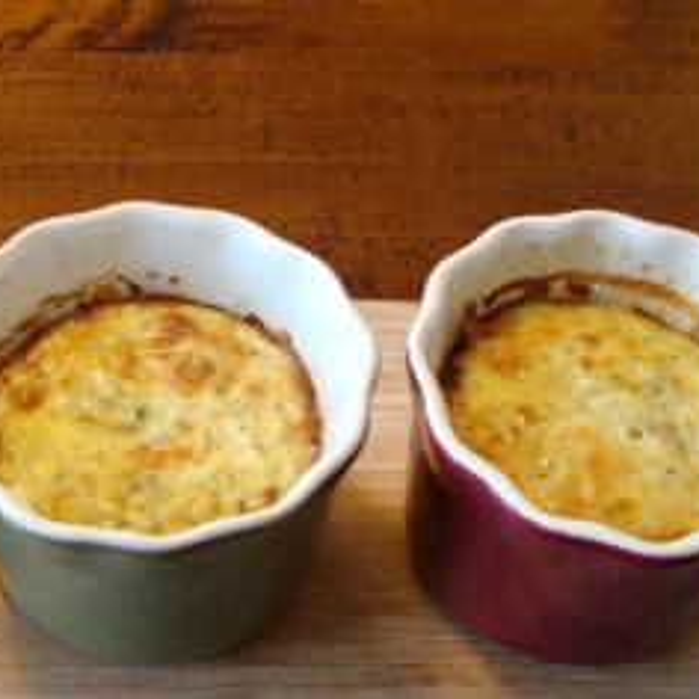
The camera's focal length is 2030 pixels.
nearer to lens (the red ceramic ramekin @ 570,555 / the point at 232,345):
The red ceramic ramekin @ 570,555.
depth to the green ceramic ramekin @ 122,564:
40.4 cm.
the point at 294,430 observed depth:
44.7 cm.
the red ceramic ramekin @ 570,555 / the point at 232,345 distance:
9.9 cm.
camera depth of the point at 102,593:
41.8 cm.
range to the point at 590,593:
41.8 cm.
